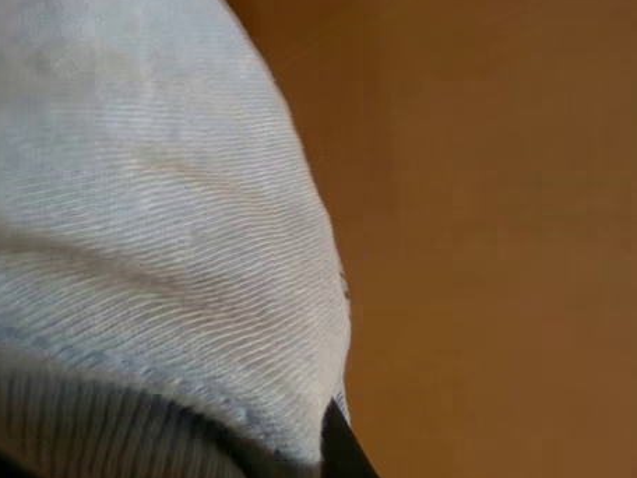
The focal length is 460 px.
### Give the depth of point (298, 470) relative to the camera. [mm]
64mm

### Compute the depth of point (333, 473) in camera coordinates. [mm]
60mm

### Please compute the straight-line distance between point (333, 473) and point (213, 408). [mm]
18mm

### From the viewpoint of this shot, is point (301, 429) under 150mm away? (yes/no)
yes

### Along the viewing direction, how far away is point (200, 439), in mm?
62mm

